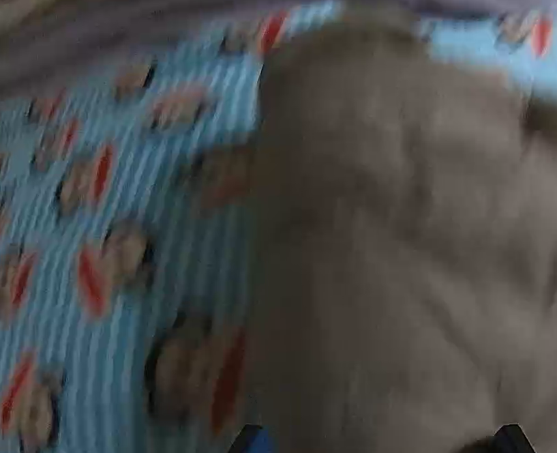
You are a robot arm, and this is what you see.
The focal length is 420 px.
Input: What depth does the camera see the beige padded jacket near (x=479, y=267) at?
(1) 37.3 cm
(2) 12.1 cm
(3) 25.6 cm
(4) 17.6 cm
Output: 2
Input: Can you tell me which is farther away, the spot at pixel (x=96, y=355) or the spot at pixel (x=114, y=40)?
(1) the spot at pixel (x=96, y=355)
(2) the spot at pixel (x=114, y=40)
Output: 2
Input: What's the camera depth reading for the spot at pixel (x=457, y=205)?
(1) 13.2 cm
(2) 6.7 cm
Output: 1
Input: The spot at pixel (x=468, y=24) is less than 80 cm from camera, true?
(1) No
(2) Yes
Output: 2
